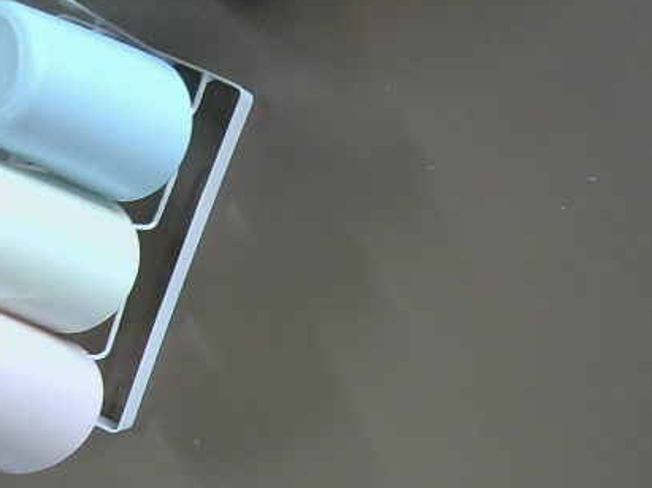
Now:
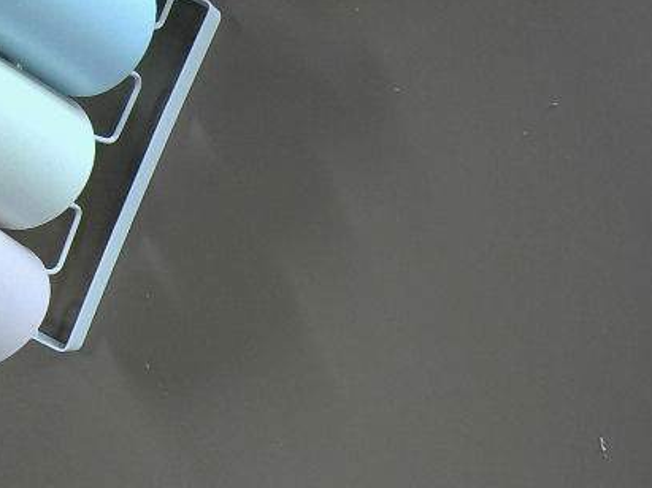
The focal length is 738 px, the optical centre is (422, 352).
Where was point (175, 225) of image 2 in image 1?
[217, 306]
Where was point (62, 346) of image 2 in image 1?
[115, 426]
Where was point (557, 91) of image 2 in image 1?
[593, 164]
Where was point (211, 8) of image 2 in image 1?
[243, 92]
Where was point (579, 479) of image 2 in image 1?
out of view
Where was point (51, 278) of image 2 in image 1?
[101, 364]
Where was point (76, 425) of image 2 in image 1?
out of view
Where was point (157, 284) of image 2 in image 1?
[203, 363]
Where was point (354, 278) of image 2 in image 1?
[395, 354]
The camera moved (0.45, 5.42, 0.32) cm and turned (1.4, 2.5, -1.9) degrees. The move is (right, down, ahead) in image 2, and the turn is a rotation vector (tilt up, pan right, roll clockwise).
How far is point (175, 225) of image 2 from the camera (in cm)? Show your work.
Match in image 1: (217, 306)
Lens distortion: small
Corrected for the turn = (217, 306) rotated by (-1.4, -2.5, 1.9) degrees = (184, 316)
Parallax in y = 316 − 225 = 91 px
Pixels from centre = 316 − 352 = -36 px
Depth = (focal length × move down − pixels from centre × move ahead) / parallax = (738 × 5.42 − (-36) × 0.32) / 91 = (3999.96 − (-11.52)) / 91 = 4011.48 / 91 = 44.1 cm
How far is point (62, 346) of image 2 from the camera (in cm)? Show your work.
Match in image 1: (115, 426)
Lens distortion: small
Corrected for the turn = (115, 426) rotated by (-1.4, -2.5, 1.9) degrees = (73, 435)
Parallax in y = 435 − 346 = 89 px
Pixels from centre = 435 − 352 = 83 px
Depth = (focal length × move down − pixels from centre × move ahead) / parallax = (738 × 5.42 − 83 × 0.32) / 89 = (3999.96 − 26.56) / 89 = 3973.4 / 89 = 44.6 cm
